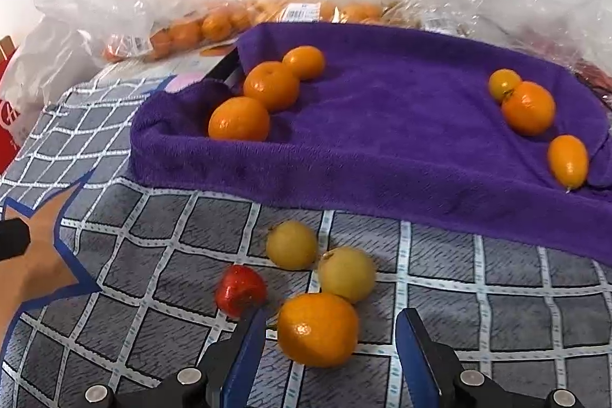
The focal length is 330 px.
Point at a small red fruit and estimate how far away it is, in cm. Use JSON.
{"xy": [241, 291], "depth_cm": 13.4}
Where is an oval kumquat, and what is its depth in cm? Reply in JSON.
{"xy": [569, 162], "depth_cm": 16.8}
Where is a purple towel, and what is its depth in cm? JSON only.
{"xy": [403, 128], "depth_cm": 21.6}
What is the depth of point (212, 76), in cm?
22.4
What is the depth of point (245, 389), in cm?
8.4
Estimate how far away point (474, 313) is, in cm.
14.0
